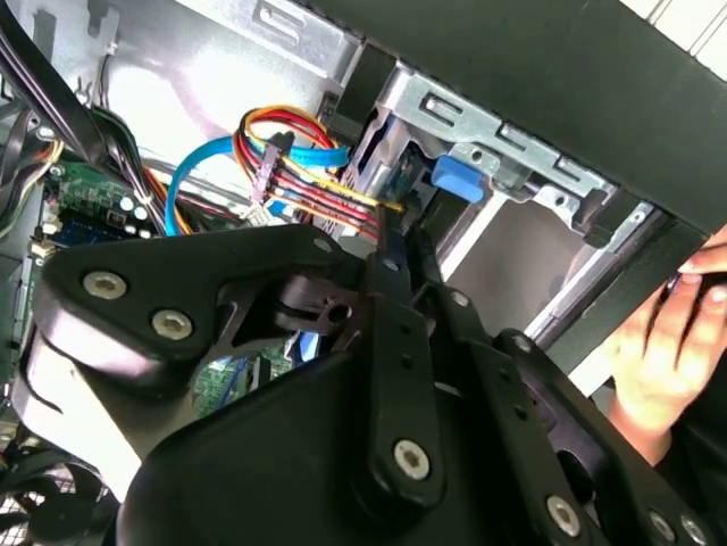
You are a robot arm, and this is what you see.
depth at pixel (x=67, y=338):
7 cm
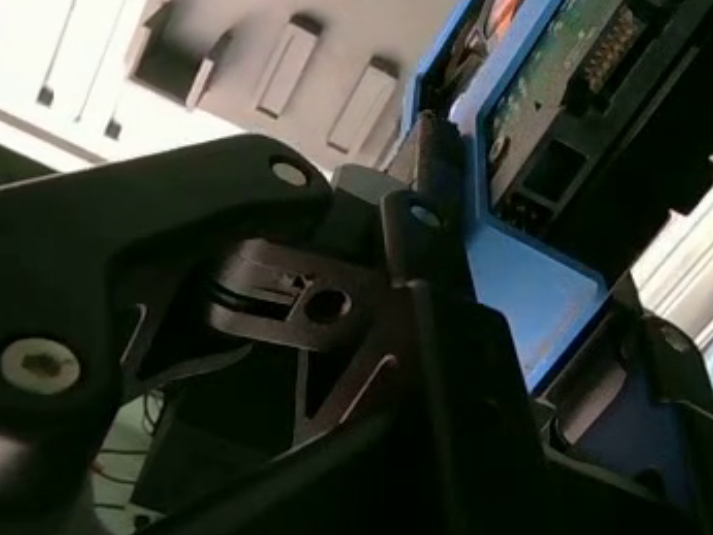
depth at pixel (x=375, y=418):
9 cm
